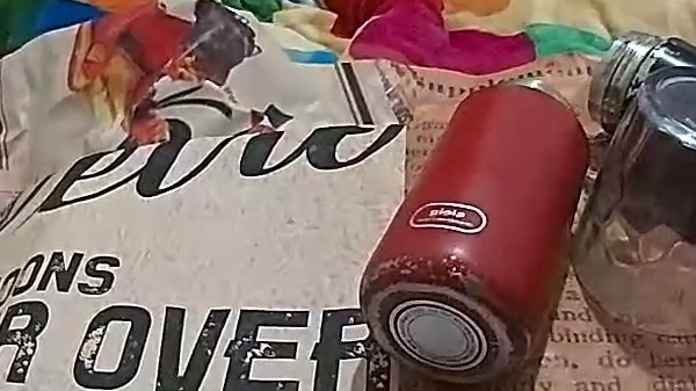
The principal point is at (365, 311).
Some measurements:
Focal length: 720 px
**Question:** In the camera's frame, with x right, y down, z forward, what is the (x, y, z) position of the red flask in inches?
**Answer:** (1.0, 0.0, 8.1)

